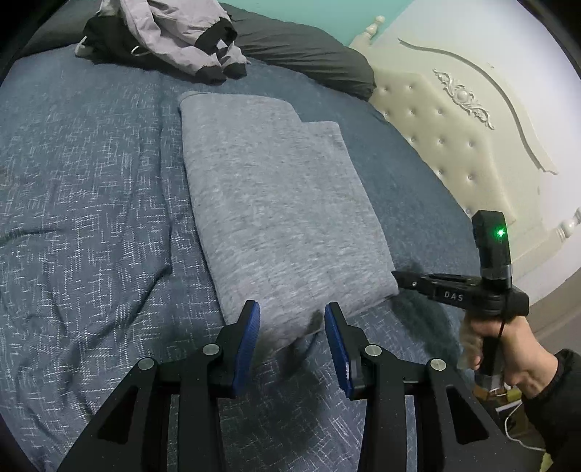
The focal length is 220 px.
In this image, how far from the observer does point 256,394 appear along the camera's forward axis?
12.9 cm

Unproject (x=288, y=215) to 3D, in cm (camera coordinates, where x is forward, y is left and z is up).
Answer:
(18.6, 0.4, 2.6)

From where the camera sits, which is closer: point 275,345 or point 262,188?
point 275,345

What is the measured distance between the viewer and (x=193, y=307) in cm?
14.7

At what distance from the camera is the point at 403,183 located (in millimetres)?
526

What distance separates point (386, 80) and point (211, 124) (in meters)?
1.078

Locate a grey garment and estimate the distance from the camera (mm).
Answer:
[276,203], 187 mm

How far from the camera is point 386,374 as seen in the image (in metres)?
0.062

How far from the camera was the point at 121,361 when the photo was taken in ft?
0.310

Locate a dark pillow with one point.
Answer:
(309, 51)

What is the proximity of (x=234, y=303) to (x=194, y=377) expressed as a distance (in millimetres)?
78

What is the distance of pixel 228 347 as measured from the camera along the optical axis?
79 millimetres

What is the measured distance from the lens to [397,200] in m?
0.441

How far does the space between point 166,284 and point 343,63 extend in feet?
3.403

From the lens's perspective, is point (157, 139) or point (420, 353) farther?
point (420, 353)

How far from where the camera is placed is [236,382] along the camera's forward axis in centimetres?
6.6

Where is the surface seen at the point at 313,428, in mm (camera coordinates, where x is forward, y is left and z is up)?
(128, -16, -138)

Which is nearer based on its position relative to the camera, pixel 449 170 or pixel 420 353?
pixel 420 353

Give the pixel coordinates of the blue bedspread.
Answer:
[91, 182]

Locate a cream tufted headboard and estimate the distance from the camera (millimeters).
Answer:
(454,145), 663 millimeters

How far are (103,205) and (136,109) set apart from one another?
0.166 meters
